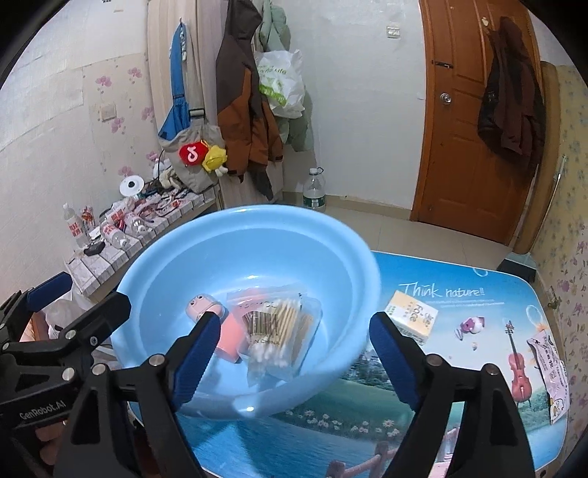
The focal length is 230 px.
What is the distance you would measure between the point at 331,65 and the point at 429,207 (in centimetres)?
116.9

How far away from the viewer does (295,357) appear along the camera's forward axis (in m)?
0.18

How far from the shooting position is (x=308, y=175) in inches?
63.65

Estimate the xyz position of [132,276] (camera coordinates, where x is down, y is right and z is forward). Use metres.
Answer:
(0.027, -0.176, 0.196)

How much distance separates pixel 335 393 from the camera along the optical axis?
0.18 meters

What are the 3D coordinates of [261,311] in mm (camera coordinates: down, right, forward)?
(53, -30, 192)

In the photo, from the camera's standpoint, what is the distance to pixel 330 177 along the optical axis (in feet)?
5.13

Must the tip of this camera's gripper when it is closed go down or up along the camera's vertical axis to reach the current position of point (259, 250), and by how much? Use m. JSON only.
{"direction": "up", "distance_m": 0.039}

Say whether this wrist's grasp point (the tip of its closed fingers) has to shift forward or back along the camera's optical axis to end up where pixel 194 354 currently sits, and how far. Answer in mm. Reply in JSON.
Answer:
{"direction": "back", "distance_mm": 52}

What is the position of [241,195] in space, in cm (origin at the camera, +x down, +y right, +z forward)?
(-32.1, -30.8, 123.1)

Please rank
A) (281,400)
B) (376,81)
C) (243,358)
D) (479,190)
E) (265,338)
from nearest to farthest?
1. (281,400)
2. (265,338)
3. (243,358)
4. (376,81)
5. (479,190)

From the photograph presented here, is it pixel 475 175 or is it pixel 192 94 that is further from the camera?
pixel 475 175

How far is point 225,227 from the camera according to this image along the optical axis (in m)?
0.29

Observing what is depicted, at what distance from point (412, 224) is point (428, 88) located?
962 mm

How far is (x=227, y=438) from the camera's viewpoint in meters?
0.15

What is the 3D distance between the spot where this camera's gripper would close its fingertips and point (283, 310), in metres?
0.07

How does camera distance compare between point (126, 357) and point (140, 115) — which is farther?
point (140, 115)

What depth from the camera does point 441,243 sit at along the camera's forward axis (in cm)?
126.3

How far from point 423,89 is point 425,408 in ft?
5.04

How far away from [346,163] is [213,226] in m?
1.38

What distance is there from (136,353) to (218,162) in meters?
0.86

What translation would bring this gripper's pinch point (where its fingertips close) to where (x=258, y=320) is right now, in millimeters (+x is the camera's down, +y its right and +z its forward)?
(21, -32, 53)

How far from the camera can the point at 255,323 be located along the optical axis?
179 mm

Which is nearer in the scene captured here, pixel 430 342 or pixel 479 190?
pixel 430 342

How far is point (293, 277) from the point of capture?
29.2cm

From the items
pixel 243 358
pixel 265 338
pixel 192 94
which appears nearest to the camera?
pixel 265 338

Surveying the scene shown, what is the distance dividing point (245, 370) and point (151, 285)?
0.14 m
